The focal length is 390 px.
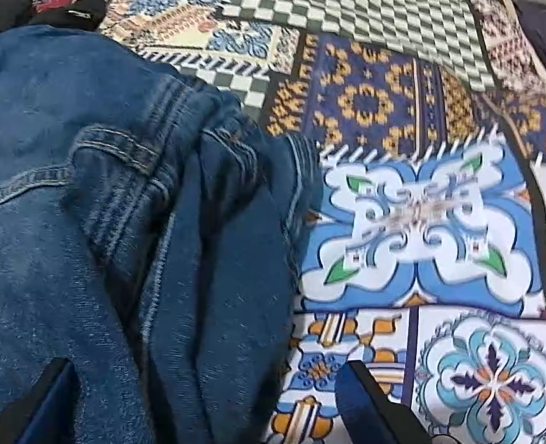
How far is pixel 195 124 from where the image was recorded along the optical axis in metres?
0.172

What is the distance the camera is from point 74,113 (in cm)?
15.6

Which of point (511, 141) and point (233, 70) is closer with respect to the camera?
point (511, 141)

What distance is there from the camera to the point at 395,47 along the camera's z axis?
314 mm

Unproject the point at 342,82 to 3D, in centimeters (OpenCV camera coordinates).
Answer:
(5.8, -11.1, 28.9)

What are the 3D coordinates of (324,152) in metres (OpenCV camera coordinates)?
(0.036, -0.048, 0.262)

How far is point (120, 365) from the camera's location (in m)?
0.103

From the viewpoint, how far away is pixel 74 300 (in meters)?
0.110

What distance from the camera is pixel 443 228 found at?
0.590 ft

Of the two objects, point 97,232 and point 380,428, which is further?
point 97,232

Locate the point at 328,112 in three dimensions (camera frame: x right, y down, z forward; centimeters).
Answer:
(4.3, -8.1, 27.8)

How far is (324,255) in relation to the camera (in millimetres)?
207

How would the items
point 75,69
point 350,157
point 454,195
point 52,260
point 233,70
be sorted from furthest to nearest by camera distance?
1. point 233,70
2. point 350,157
3. point 454,195
4. point 75,69
5. point 52,260

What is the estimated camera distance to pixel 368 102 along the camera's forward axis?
10.98 inches

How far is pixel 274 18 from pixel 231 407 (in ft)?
1.016

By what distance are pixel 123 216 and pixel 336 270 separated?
0.108 meters

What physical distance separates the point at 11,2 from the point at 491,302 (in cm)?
59.8

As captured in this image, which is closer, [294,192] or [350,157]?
[294,192]

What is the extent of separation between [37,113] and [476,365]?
22.5 centimetres

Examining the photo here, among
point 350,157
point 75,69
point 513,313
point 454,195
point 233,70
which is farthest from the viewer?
point 233,70

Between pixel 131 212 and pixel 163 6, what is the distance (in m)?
0.277

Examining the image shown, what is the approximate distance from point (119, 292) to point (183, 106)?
9.3 centimetres

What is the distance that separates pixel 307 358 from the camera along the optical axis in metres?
0.145
